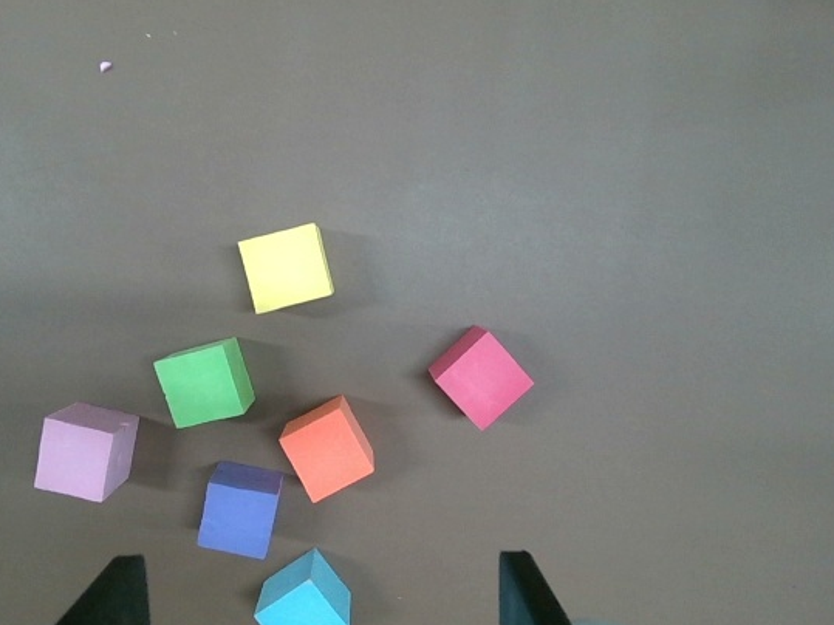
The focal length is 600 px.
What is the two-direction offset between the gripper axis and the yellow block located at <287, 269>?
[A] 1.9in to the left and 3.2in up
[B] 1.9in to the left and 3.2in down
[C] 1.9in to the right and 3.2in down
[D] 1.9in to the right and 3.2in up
A

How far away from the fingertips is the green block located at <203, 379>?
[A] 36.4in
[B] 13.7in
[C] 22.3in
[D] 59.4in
B

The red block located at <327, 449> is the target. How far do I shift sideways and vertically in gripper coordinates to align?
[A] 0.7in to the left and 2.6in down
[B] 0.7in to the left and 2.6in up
A

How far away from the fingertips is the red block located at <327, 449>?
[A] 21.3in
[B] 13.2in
B

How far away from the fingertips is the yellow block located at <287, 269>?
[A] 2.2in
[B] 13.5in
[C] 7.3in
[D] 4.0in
B

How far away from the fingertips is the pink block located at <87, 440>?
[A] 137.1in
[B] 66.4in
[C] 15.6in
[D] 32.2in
C

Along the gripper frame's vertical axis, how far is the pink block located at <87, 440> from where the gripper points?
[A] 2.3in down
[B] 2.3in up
A

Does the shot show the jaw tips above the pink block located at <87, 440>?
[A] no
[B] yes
A

